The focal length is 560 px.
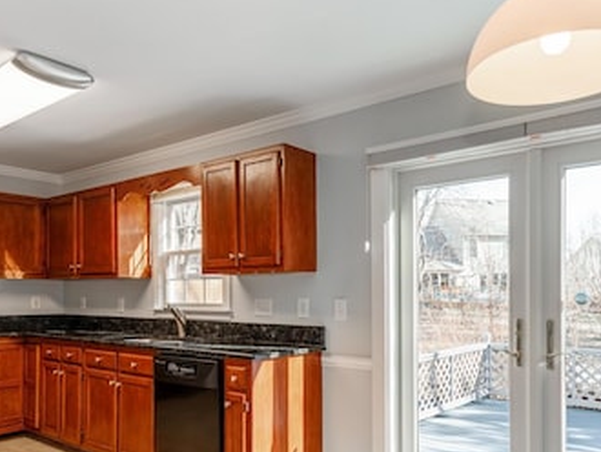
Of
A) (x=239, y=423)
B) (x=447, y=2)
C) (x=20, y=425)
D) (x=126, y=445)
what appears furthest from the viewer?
(x=20, y=425)

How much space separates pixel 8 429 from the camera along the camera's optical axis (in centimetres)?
465

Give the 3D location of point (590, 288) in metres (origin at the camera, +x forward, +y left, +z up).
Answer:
(2.64, -1.40, -0.31)

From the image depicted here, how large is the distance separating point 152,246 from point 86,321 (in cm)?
128

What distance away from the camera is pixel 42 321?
5.55 metres

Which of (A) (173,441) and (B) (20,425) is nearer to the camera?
(A) (173,441)

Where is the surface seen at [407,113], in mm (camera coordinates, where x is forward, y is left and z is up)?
(3325, -614, 618)

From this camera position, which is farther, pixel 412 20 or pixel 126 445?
pixel 126 445

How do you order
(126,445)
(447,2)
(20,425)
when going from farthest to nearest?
1. (20,425)
2. (126,445)
3. (447,2)

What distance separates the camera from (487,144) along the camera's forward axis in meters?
2.92

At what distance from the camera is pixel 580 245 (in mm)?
2697

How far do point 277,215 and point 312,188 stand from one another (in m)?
0.34

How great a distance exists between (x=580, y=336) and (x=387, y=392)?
1.10 m

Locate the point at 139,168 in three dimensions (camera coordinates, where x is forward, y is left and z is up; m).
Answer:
(5.01, 1.39, 0.46)

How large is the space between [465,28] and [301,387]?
2140mm

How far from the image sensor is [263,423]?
310cm

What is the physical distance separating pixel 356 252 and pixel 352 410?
3.22ft

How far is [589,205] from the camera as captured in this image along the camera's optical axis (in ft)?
8.83

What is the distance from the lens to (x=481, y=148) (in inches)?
117

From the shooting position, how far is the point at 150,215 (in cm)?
482

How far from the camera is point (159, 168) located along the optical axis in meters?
4.79

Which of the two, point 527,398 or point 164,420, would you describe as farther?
point 164,420

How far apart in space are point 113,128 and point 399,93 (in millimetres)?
2091
